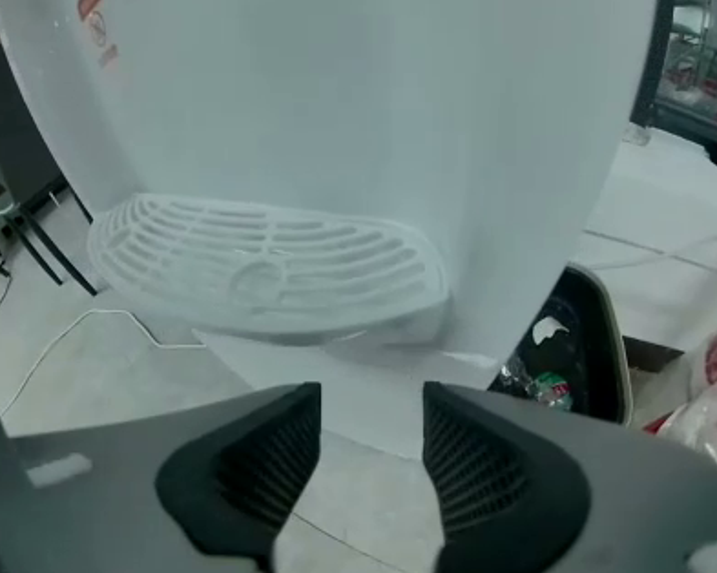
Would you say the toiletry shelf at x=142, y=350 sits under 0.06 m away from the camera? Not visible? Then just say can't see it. can't see it
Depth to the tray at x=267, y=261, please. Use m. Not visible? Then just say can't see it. 0.100 m
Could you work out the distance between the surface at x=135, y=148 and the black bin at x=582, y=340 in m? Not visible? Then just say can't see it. 0.536 m
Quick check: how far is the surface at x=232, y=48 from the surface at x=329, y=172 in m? 0.051 m
